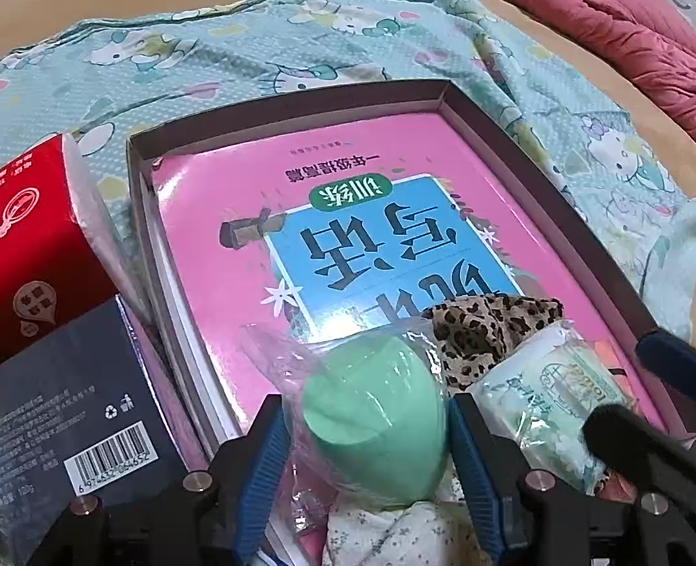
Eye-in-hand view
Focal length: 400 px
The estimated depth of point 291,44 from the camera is 32.3 cm.
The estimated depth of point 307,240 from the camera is 20.4 cm.
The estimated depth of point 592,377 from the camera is 13.2 cm.
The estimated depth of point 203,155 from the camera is 21.5 cm.
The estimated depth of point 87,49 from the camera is 29.2 cm.
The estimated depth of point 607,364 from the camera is 18.5 cm.
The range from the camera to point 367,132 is 25.5 cm.
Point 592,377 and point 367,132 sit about 20.2 cm from each other.
